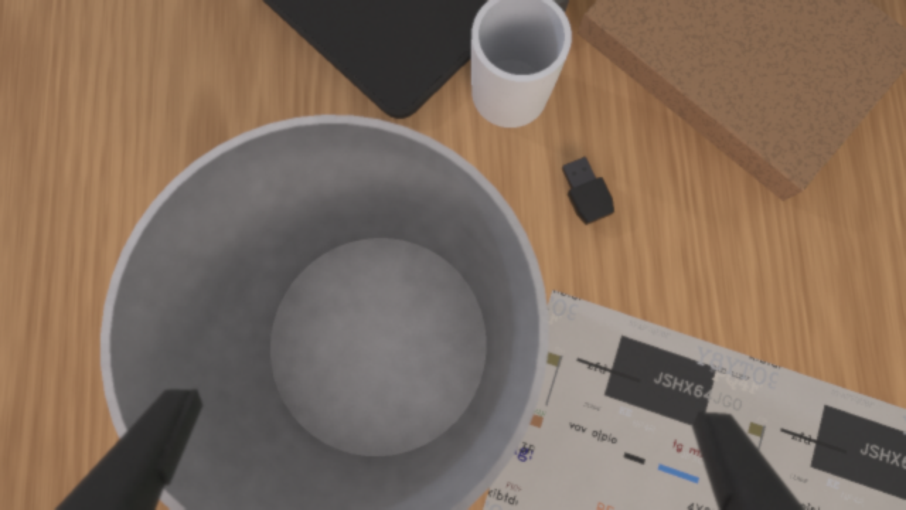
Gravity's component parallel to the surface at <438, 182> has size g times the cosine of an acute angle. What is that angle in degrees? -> 3
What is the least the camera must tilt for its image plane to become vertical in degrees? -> 80
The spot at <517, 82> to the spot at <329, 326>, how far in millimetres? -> 133
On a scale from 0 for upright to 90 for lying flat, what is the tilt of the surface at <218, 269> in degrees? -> 4
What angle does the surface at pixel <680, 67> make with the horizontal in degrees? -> 0
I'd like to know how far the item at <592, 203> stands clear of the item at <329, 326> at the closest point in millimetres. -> 57
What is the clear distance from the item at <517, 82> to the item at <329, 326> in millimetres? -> 61
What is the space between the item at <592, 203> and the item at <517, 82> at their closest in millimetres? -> 27
